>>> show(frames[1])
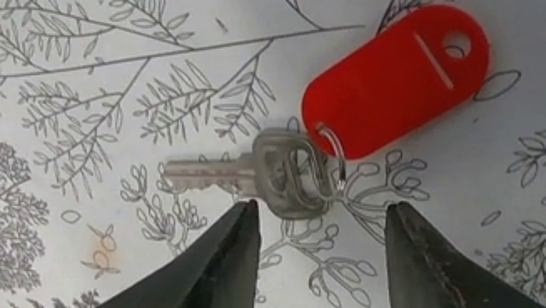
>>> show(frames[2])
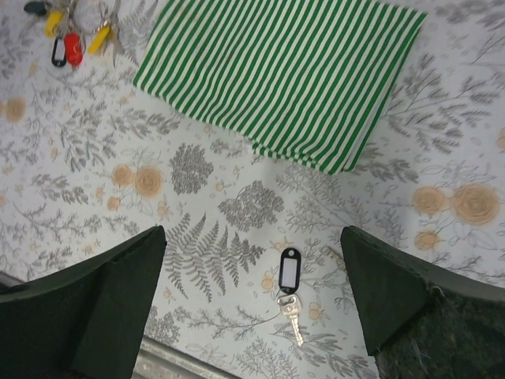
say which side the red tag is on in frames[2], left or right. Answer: left
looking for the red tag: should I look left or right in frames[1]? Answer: right
